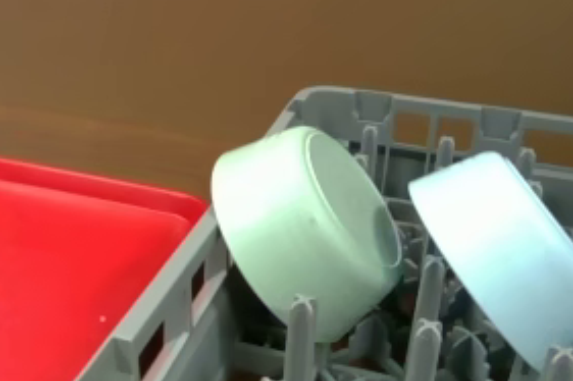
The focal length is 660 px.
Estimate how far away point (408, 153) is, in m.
0.509
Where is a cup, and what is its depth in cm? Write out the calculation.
Location: (531, 280)
Edge pixels: (463, 286), (553, 219)
Size in the image = √((553 − 463)² + (286 − 219)²) = 112 px
Actual size ≈ 5.1 cm
Depth = focal length × actual size / size in the image = 660 × 5.1 / 112 = 30.1 cm
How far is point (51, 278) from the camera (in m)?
0.438
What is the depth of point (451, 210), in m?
0.314
